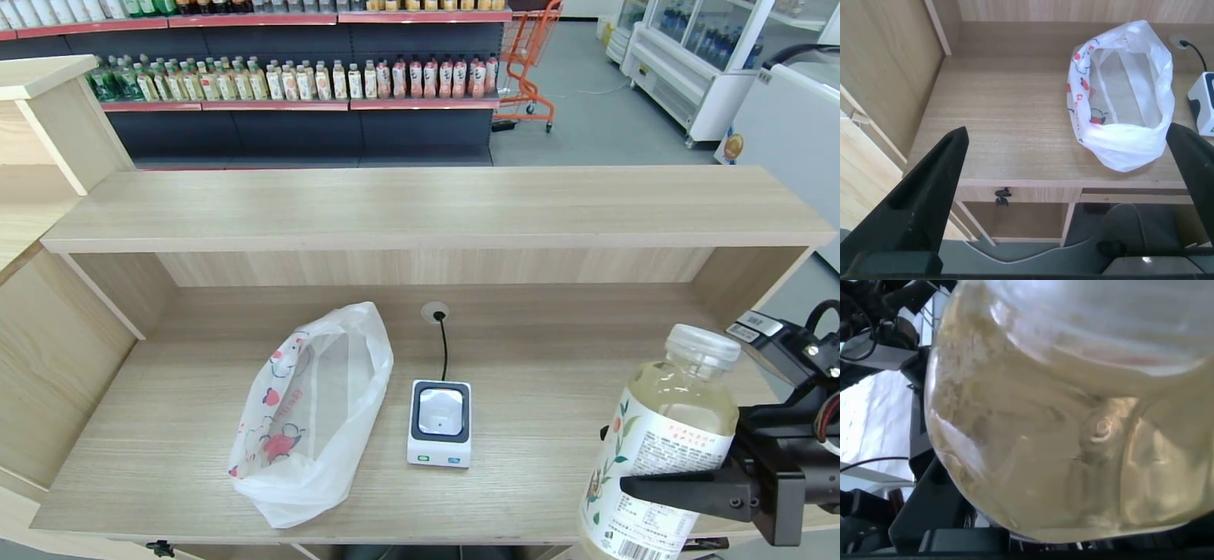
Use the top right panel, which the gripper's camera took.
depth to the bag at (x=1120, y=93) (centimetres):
52.8
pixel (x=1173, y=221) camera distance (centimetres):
104.1
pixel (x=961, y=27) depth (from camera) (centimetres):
68.3
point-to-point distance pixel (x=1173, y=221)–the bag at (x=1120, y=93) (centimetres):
79.2
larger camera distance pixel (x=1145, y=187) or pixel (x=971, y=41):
pixel (x=971, y=41)
